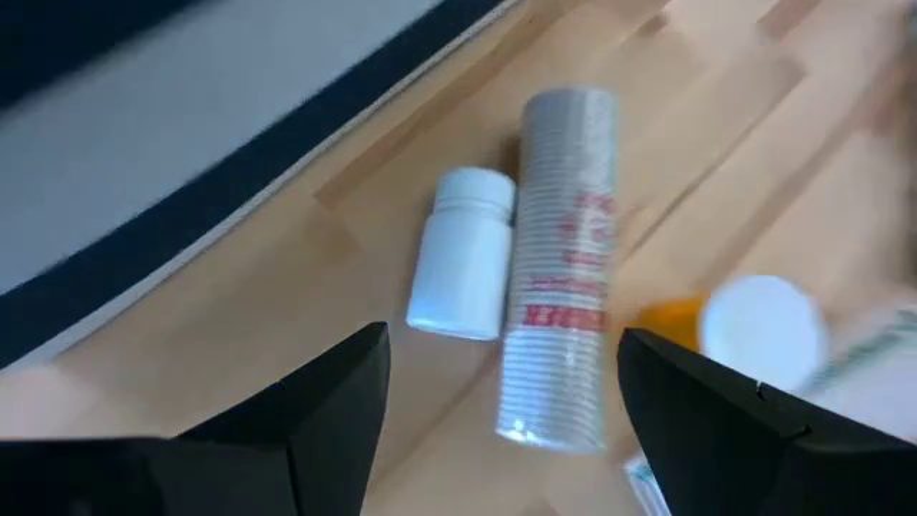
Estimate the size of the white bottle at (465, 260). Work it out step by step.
Actual size: about 7.4 cm
Edges: (452, 334), (482, 169)
Size in pixels = sqrt((482 - 452)^2 + (334 - 169)^2) = 168 px
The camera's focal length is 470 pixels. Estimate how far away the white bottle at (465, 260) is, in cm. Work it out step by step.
Distance from the camera = focal length * actual size / size in pixels = 470 * 7.4 / 168 = 20.7 cm
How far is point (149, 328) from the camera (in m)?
0.208
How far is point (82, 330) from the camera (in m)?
0.191
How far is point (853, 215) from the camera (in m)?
0.262
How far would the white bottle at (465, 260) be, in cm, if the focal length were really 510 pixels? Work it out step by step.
Distance from the camera = focal length * actual size / size in pixels = 510 * 7.4 / 168 = 22.5 cm
